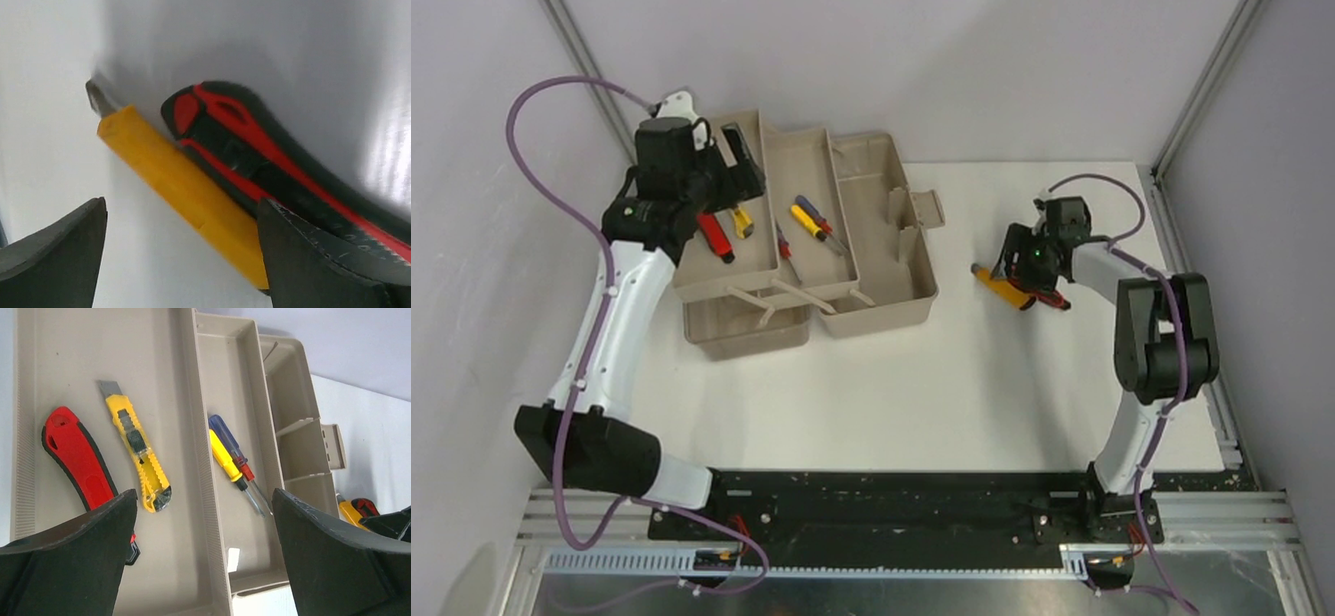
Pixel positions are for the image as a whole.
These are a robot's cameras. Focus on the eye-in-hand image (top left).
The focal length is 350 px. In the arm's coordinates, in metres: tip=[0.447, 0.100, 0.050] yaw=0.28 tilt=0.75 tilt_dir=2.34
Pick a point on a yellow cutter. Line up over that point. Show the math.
Yellow cutter: at (177, 183)
Going straight down, the gripper lands at: (192, 196)
Gap right in the picture ~ -0.008 m
Gap up in the picture ~ 0.005 m
Picture right, in the arm's axes = (cos(yaw), sin(yaw)) = (cos(0.28), sin(0.28)) = (0.961, 0.276)
Picture up, in the arm's axes = (-sin(yaw), cos(yaw)) = (-0.276, 0.961)
Move = gap right * picture right + gap up * picture up = -0.008 * (0.961, 0.276) + 0.005 * (-0.276, 0.961) = (-0.009, 0.003) m
Target = tip + move = (0.447, 0.100) + (-0.009, 0.003) = (0.438, 0.103) m
Distance to move = sqrt((-0.009)**2 + 0.003**2) = 0.009 m
Lined up before moving (within 0.02 m)? 0.009 < 0.02, so yes
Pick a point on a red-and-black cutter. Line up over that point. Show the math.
Red-and-black cutter: at (279, 173)
Going straight down, the gripper lands at: (192, 196)
Gap right in the picture ~ 0.038 m
Gap up in the picture ~ 0.013 m
Picture right, in the arm's axes = (cos(yaw), sin(yaw)) = (cos(0.28), sin(0.28)) = (0.961, 0.276)
Picture up, in the arm's axes = (-sin(yaw), cos(yaw)) = (-0.276, 0.961)
Move = gap right * picture right + gap up * picture up = 0.038 * (0.961, 0.276) + 0.013 * (-0.276, 0.961) = (0.033, 0.023) m
Target = tip + move = (0.447, 0.100) + (0.033, 0.023) = (0.480, 0.123) m
Distance to move = sqrt(0.033**2 + 0.023**2) = 0.040 m
Lined up before moving (within 0.02 m)? 0.040 >= 0.02, so no
